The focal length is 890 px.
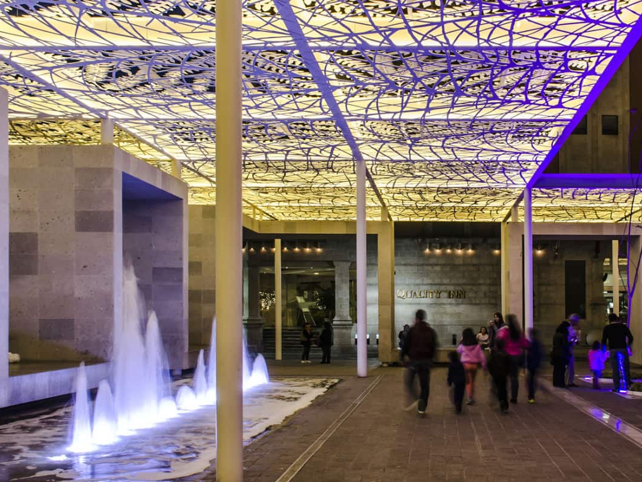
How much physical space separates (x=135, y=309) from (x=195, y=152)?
13.8 ft

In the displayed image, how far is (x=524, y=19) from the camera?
12592 mm

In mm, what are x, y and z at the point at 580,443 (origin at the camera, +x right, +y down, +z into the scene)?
(3052, 2380, 10240)

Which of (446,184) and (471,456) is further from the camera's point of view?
(446,184)

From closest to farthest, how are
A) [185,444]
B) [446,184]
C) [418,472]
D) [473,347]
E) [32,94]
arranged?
[418,472] → [185,444] → [473,347] → [32,94] → [446,184]

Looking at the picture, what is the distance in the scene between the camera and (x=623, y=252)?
3653cm

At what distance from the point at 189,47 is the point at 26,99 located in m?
5.43

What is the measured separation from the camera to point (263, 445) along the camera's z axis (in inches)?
403

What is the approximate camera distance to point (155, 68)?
1496cm

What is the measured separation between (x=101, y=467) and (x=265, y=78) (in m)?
8.05

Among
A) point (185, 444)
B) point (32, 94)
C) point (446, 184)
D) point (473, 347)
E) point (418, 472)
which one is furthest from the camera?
point (446, 184)

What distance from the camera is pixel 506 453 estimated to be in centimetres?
949

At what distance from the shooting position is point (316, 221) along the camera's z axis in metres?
31.1

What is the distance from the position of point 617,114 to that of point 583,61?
2292cm

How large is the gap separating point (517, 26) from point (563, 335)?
25.2 ft

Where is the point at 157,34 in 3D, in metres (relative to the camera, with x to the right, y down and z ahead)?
(-2.45, -3.10, 13.54)

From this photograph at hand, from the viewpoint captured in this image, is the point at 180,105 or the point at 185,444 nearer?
the point at 185,444

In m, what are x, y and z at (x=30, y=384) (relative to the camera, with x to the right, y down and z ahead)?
(-4.58, 2.27, 14.44)

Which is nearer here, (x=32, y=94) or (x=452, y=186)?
(x=32, y=94)

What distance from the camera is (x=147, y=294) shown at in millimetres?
22446

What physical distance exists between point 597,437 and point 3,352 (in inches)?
338

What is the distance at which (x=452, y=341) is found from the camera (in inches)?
1581

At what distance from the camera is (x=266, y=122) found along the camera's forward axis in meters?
18.7
